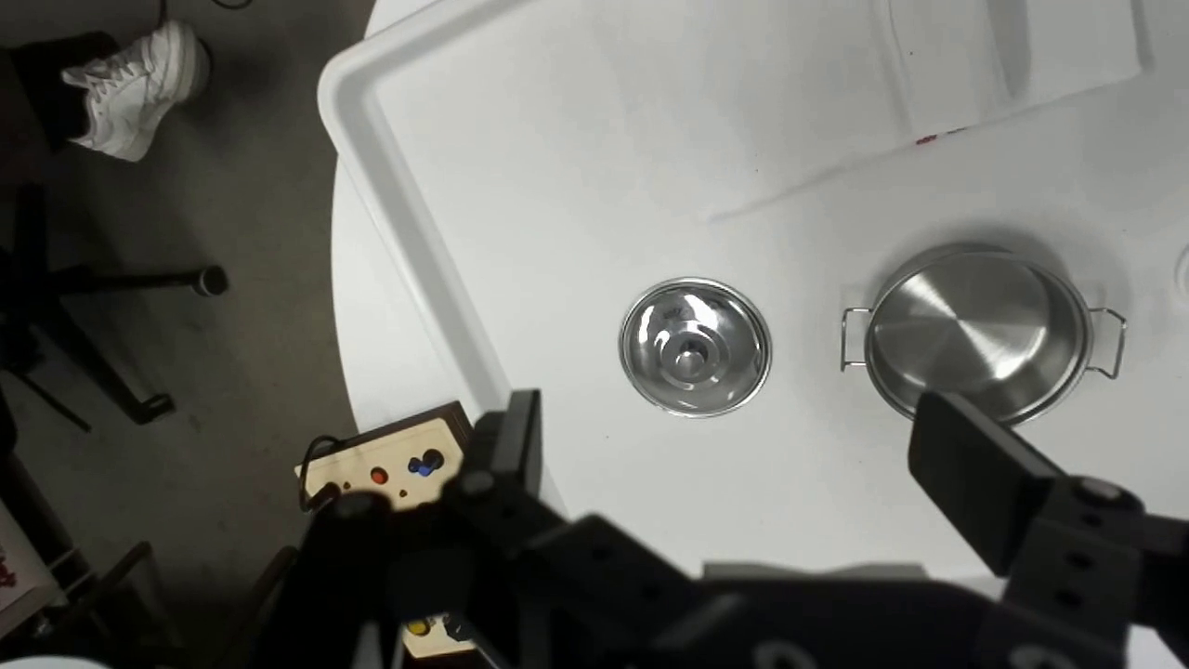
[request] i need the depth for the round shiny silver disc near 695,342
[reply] Approximately 41.7 cm
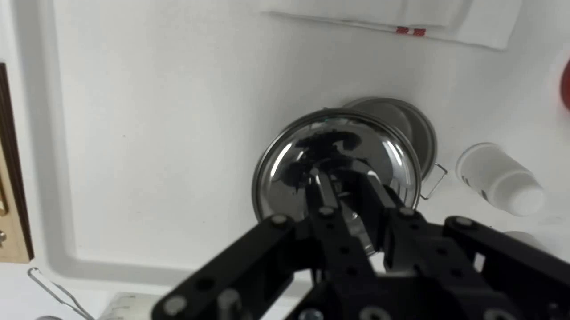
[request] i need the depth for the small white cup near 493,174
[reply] Approximately 27.3 cm
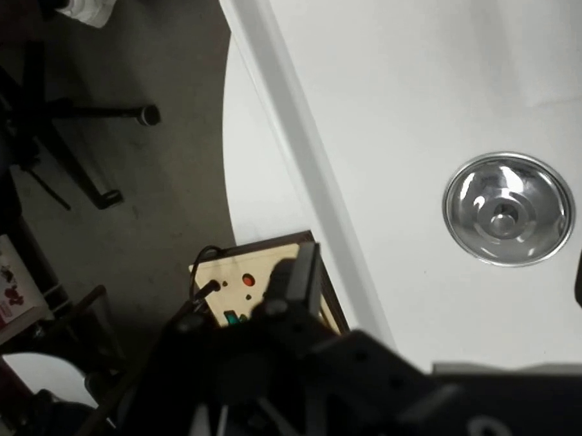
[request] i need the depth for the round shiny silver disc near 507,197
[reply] Approximately 34.2 cm
